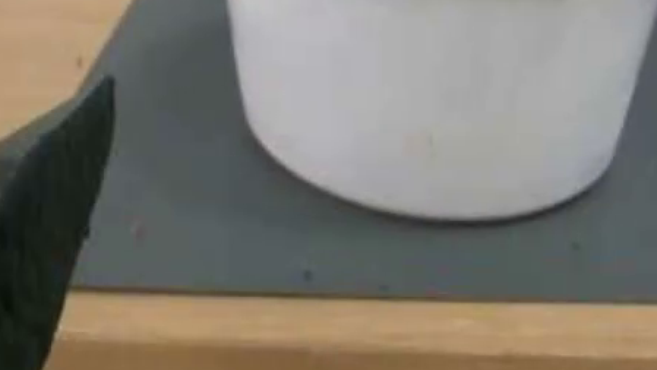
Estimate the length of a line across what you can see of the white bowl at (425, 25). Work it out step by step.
True span ≈ 17.7 cm
Endpoints: (228, 2), (642, 52)
Span in the image = √((642 - 228)² + (52 - 2)²) = 417 px
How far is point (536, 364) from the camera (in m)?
0.25
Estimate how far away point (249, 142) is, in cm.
35.1
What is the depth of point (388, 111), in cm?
27.7
